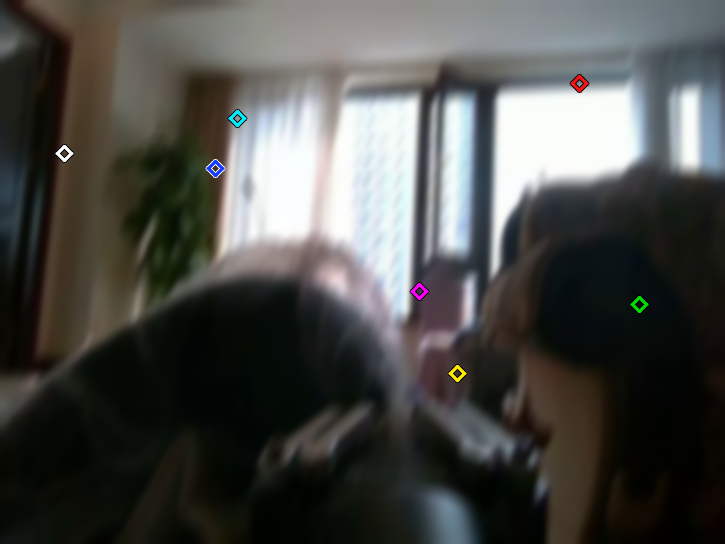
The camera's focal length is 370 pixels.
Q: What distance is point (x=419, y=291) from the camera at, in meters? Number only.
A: 3.48
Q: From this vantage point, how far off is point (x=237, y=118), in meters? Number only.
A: 3.82
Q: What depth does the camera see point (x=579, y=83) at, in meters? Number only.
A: 3.41
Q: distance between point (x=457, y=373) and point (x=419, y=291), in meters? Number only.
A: 0.93
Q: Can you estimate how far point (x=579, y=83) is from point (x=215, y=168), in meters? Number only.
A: 3.57
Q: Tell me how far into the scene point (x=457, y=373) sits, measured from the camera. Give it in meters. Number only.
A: 2.67
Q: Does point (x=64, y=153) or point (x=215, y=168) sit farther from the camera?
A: point (x=215, y=168)
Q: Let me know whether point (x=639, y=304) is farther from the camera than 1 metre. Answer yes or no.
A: no
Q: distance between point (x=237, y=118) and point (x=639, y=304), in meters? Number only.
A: 3.84
